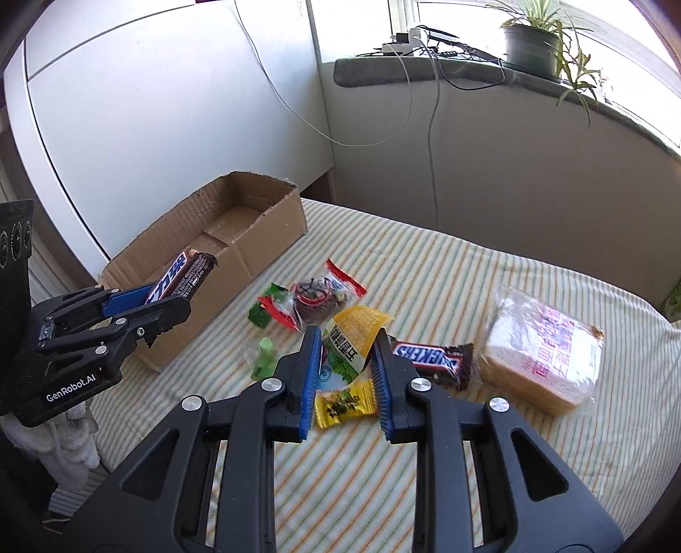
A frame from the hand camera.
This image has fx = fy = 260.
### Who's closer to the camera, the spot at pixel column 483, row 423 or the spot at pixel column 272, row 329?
the spot at pixel column 483, row 423

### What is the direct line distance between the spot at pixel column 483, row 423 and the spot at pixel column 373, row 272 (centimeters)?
about 20.8 centimeters

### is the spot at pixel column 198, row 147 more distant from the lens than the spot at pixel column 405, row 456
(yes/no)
yes

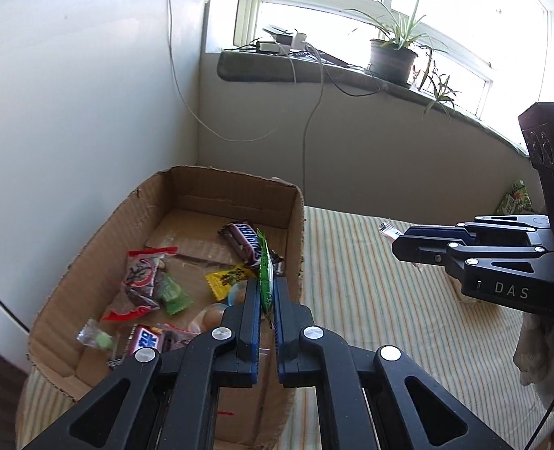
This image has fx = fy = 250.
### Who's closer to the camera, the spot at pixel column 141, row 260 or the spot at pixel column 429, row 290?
the spot at pixel column 141, row 260

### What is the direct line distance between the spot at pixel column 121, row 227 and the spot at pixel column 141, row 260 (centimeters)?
about 4.3 centimeters

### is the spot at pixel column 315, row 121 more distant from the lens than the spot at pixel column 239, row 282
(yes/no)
yes

